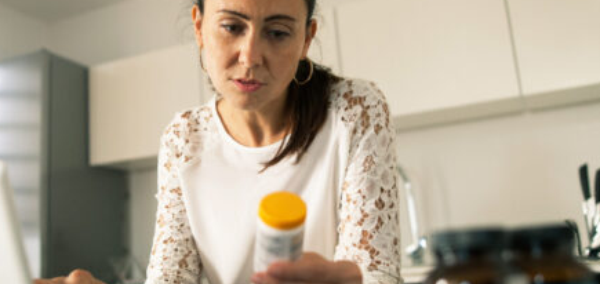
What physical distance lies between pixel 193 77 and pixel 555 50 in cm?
163

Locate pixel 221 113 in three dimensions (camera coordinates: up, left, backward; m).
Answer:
(0.06, 0.17, -1.24)

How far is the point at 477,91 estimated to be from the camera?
243cm

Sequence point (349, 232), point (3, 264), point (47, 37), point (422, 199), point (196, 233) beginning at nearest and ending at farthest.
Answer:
point (3, 264) < point (349, 232) < point (196, 233) < point (422, 199) < point (47, 37)

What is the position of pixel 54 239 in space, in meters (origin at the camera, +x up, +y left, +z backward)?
(-0.47, 1.19, -2.80)

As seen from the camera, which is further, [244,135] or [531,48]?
[531,48]

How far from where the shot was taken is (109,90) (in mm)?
3184

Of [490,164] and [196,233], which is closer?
[196,233]

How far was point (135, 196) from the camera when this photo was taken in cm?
338

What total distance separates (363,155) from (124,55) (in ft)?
9.61

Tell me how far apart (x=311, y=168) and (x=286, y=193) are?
589mm

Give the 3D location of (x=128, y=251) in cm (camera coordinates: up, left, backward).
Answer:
(-63, 98, -333)

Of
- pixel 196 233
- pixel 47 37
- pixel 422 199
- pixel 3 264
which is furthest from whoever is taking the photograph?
pixel 47 37

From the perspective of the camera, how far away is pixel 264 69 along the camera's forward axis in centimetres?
100

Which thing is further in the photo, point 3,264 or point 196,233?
point 196,233

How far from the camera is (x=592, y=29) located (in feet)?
7.57

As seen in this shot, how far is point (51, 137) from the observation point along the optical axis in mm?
2868

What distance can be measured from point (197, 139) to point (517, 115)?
1857mm

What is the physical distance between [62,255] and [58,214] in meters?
0.20

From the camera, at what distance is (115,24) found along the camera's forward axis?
3.70 metres

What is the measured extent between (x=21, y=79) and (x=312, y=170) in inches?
90.9

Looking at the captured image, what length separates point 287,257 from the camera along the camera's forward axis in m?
0.56

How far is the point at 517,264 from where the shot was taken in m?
0.44
